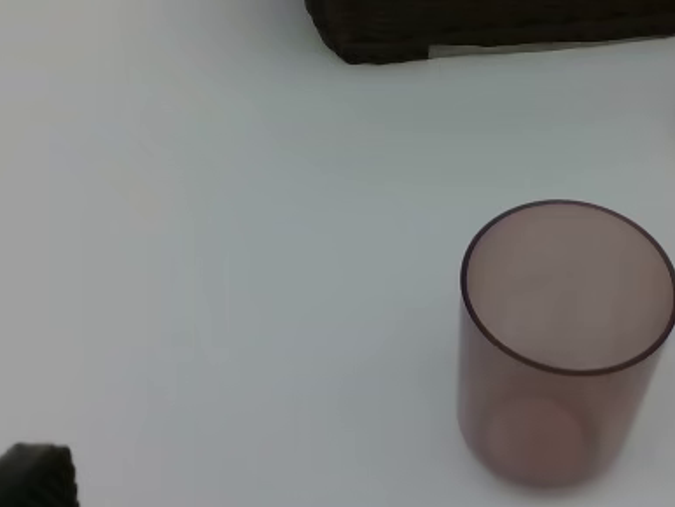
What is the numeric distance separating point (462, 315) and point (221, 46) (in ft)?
0.860

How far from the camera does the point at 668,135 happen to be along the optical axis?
49.8cm

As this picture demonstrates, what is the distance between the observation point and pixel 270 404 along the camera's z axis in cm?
41.9

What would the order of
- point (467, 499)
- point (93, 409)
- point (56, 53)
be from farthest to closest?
point (56, 53) > point (93, 409) > point (467, 499)

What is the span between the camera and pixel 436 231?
0.468 meters

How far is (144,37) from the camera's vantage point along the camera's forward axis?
1.810ft

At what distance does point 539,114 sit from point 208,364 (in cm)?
20.2

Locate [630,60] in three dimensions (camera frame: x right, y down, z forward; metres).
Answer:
(0.148, -0.098, 0.531)

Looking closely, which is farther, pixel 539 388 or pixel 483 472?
pixel 483 472

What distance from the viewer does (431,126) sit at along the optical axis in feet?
1.665

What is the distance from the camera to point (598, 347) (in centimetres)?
38.5

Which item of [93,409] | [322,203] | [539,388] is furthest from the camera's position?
[322,203]

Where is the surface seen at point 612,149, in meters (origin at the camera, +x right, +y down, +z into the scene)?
(0.129, -0.049, 0.494)

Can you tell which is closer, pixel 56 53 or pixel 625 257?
pixel 625 257

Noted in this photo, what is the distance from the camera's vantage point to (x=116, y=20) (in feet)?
1.841

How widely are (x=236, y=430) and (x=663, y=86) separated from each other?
27.1 cm

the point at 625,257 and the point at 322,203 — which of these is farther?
the point at 322,203

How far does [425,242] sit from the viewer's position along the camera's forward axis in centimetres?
46.4

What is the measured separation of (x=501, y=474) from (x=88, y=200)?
0.223 meters

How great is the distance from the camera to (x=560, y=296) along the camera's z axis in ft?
1.258

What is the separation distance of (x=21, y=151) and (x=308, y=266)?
153 millimetres

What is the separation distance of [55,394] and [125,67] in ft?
0.612

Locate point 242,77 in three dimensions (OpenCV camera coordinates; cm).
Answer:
(-4.8, -8.8, 53.1)
